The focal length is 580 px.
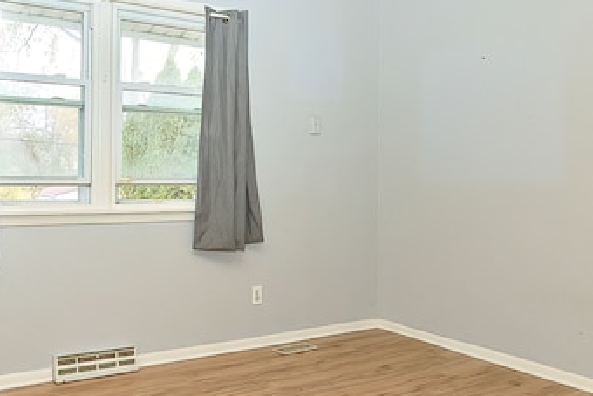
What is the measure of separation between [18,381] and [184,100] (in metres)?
1.90

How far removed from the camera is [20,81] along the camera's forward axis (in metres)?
2.91

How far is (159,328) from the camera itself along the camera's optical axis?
342 cm

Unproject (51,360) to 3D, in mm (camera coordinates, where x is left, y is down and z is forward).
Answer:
(1340, 891, 3001)

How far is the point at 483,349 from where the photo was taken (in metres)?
3.89

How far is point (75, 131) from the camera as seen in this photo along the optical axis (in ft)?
10.4

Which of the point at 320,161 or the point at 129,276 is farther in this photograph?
the point at 320,161

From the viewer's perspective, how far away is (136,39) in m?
3.38

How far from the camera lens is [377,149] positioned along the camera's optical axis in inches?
178

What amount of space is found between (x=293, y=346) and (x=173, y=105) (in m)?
1.78

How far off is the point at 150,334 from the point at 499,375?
6.67 ft

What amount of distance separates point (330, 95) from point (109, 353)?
2.32 meters

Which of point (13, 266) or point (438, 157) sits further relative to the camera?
point (438, 157)

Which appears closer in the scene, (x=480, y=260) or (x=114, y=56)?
(x=114, y=56)

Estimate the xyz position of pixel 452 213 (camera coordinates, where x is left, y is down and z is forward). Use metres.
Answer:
(-1.01, 0.10, 4.07)

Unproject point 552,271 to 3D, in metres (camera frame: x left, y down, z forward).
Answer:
(-1.42, 0.41, 3.57)

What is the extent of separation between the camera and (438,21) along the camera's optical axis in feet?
13.5

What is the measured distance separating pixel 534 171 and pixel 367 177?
1195 mm

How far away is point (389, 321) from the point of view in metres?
4.49

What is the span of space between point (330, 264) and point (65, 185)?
78.4 inches

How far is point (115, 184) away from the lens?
3.27m
